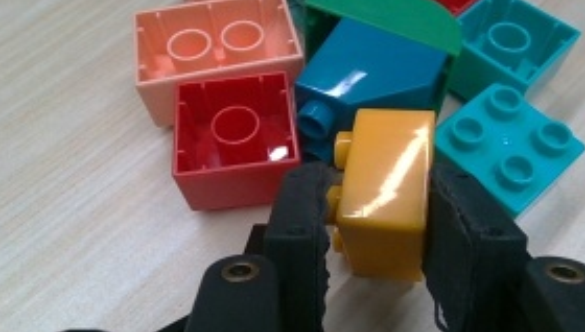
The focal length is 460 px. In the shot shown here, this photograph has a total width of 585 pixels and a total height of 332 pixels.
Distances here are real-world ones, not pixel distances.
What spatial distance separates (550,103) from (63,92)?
0.17 m

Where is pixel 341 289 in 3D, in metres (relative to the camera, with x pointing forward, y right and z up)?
(0.119, 0.013, -0.033)

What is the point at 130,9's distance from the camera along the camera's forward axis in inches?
7.35

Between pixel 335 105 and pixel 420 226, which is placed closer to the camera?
pixel 420 226

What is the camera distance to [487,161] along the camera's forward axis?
0.11 meters

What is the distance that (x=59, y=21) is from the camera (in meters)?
0.18

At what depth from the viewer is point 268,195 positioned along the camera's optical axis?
12.2 centimetres

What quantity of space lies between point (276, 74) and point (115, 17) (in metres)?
0.09

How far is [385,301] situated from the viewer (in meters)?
0.12

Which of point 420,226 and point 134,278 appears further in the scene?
point 134,278

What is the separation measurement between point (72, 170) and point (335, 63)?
3.46 inches

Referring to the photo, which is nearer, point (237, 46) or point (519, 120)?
point (519, 120)

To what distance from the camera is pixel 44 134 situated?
15.5 centimetres

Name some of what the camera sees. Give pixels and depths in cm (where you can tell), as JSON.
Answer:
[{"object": "dark blue block", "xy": [368, 86], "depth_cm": 11.5}, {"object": "red block", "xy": [235, 138]}, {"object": "orange block", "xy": [381, 188], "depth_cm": 8.9}, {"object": "pink block", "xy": [212, 44], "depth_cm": 14.1}, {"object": "teal block", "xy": [508, 143], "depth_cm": 11.7}]

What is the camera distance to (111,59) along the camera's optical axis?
17.2cm

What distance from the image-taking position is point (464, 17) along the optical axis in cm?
14.1

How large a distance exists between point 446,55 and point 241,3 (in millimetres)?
68

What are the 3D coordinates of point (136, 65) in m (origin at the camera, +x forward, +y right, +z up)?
(0.136, -0.044, 0.029)
